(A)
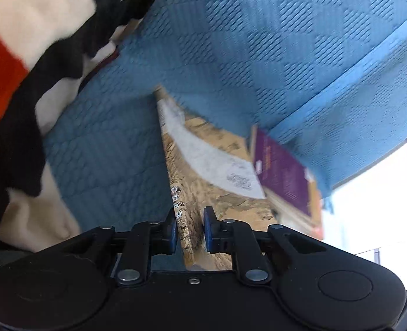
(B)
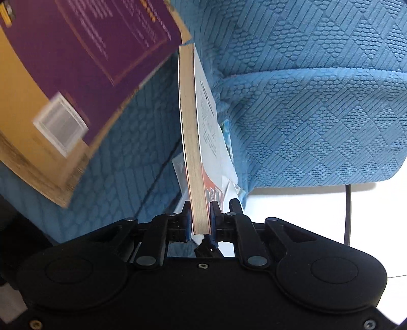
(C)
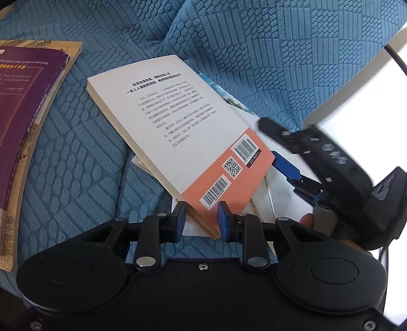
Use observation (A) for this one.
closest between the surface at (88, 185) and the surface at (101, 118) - The surface at (88, 185).
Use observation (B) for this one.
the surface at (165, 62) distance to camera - 8.1 in.
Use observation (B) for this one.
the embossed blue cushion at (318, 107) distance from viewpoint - 12.7 in.
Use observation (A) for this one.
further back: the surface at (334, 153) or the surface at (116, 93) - The surface at (334, 153).
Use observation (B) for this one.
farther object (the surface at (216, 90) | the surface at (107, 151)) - The surface at (216, 90).
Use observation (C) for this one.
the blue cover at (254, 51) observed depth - 10.9 in.
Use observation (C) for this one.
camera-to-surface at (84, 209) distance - 4.8 in.
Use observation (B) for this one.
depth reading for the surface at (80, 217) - 4.9 in.
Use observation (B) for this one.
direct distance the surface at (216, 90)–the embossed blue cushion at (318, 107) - 8.2 in.
